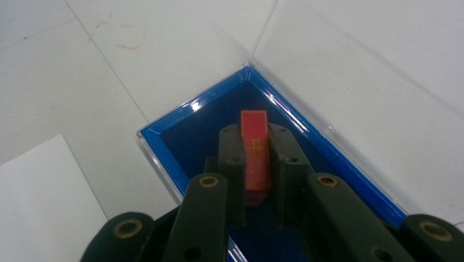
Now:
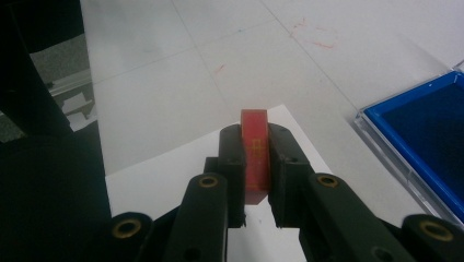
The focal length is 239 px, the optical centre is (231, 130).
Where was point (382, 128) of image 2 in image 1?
[156, 152]
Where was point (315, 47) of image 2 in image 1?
[117, 50]
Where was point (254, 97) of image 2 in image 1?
[25, 130]
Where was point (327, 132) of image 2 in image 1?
[111, 163]
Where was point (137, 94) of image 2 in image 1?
out of view
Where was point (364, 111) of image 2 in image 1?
[141, 133]
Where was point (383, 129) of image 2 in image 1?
[157, 153]
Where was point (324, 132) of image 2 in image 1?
[107, 164]
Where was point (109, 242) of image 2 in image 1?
on the gripper
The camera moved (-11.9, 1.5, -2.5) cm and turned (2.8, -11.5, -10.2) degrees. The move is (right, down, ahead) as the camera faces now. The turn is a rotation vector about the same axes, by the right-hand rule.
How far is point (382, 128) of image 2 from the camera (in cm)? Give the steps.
Same point in image 1: (156, 152)
Lens distortion: small
With the camera's turn undone = (156, 152) rotated by (-2.8, 11.5, 10.2) degrees = (202, 154)
Disparity in x = 202 - 382 = -180 px
Pixels from centre = 202 - 231 = -29 px
Depth = (focal length * move right - pixels from centre * move ahead) / disparity = (239 * (-11.9) - (-29) * (-2.5)) / (-180) = (-2844.1 - 72.5) / (-180) = -2916.6 / (-180) = 16.2 cm
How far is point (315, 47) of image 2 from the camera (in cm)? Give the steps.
Same point in image 1: (117, 50)
Lens distortion: small
With the camera's turn undone = (117, 50) rotated by (-2.8, 11.5, 10.2) degrees = (186, 54)
Disparity in x = 186 - 315 = -129 px
Pixels from centre = 186 - 231 = -45 px
Depth = (focal length * move right - pixels from centre * move ahead) / disparity = (239 * (-11.9) - (-45) * (-2.5)) / (-129) = (-2844.1 - 112.5) / (-129) = -2956.6 / (-129) = 22.9 cm
